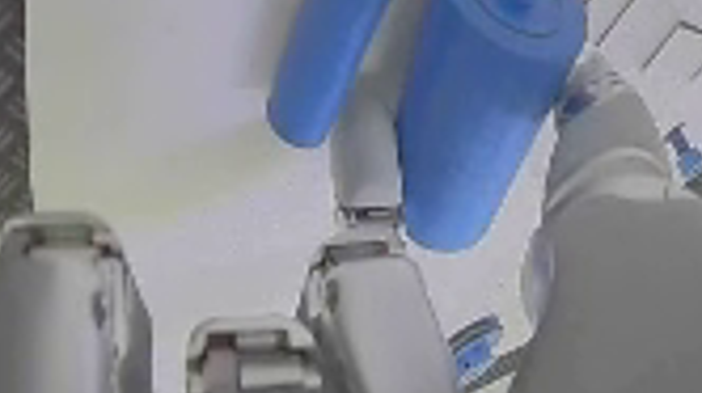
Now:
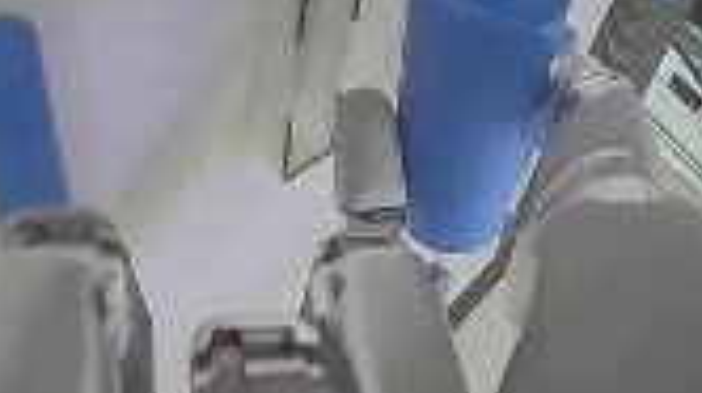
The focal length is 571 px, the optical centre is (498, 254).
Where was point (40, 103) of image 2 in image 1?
out of view
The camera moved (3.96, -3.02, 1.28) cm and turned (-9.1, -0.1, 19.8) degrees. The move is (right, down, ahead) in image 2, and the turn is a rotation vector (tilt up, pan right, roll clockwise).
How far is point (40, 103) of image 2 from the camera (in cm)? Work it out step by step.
Same point in image 1: out of view, so can't triangulate
Depth ≈ 6.8 cm
